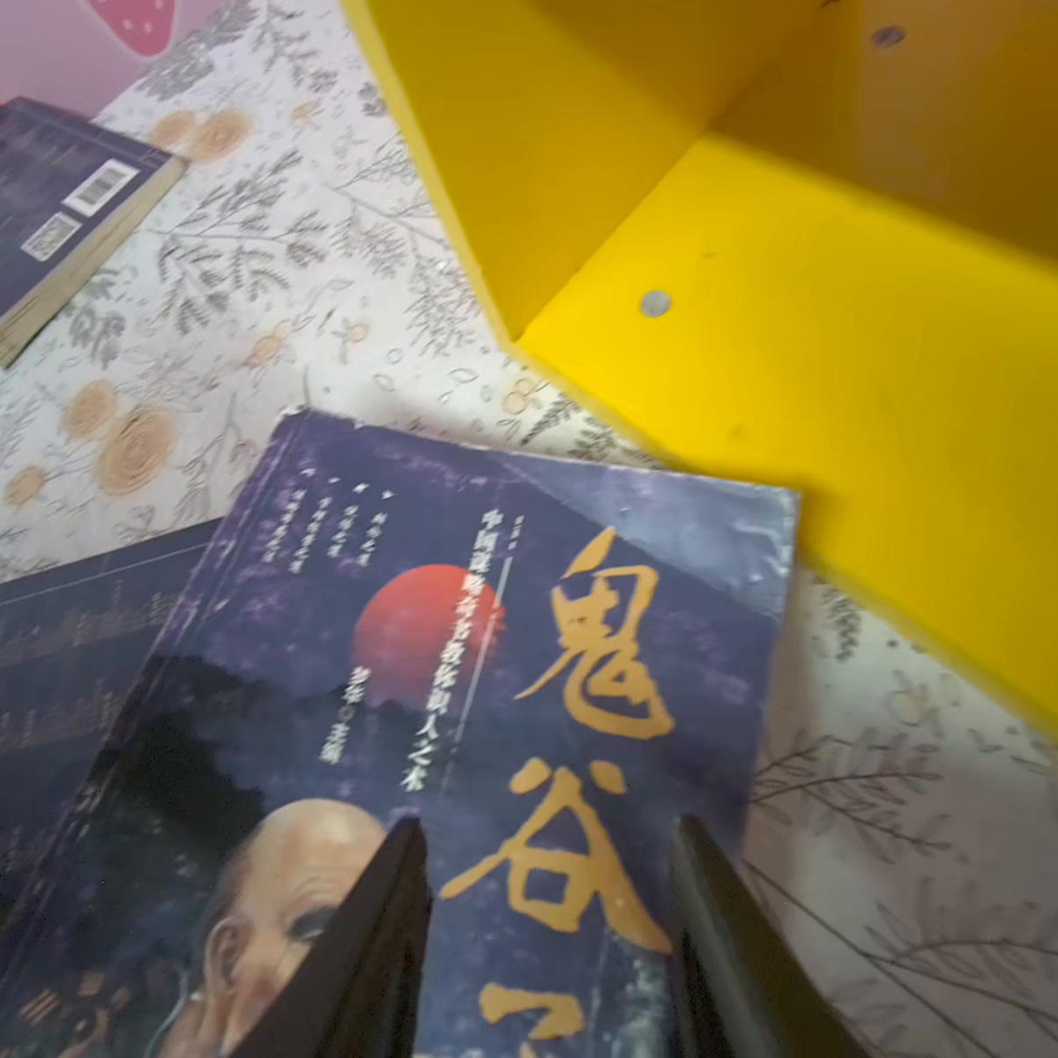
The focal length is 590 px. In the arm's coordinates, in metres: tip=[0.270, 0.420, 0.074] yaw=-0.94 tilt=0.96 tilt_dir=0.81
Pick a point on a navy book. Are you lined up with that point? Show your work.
Navy book: at (12, 677)
Spot straight below the gripper: (587, 849)
Gap right in the image ≈ -0.202 m
Gap up in the image ≈ 0.049 m
Image right, in the arm's axes = (cos(yaw), sin(yaw)) = (cos(-0.94), sin(-0.94)) = (0.590, -0.808)
Image up, in the arm's axes = (-sin(yaw), cos(yaw)) = (0.808, 0.590)
Move = gap right * image right + gap up * image up = -0.202 * (0.590, -0.808) + 0.049 * (0.808, 0.590) = (-0.080, 0.192) m
Goal = tip + move = (0.270, 0.420) + (-0.080, 0.192) = (0.190, 0.612) m
Distance to move = sqrt((-0.080)^2 + 0.192^2) = 0.208 m
Lined up (within 0.02 m)? 0.208 >= 0.02, so no
